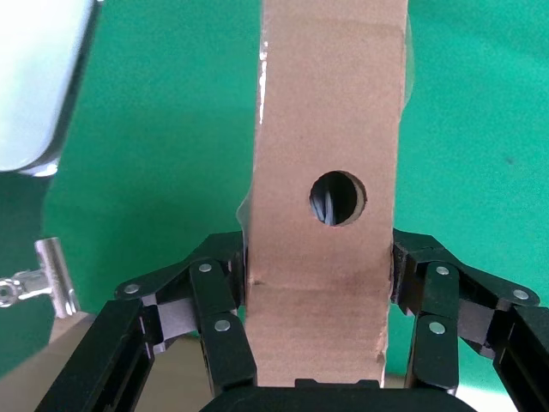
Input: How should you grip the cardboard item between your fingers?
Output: Gently, so it isn't crushed.
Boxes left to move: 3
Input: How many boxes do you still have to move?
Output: 3 boxes
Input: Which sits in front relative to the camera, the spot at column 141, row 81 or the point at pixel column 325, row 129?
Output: point at pixel column 325, row 129
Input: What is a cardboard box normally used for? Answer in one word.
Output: Packaging
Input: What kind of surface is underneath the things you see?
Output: They are over a plain green surface.
